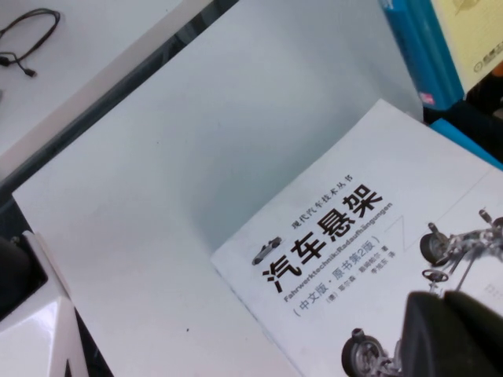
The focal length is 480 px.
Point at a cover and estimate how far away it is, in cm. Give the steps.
Pixel: (387, 219)
Edges: (283, 351), (487, 164)
Span in pixels = √((487 - 283)² + (351 - 164)²) = 277 px
Physical span ≈ 19.2 cm
Distance = focal length × physical span / span in pixels = 480 × 19.2 / 277 = 33.3 cm
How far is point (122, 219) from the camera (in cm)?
53.7
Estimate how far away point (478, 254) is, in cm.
30.7
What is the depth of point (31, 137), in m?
0.66
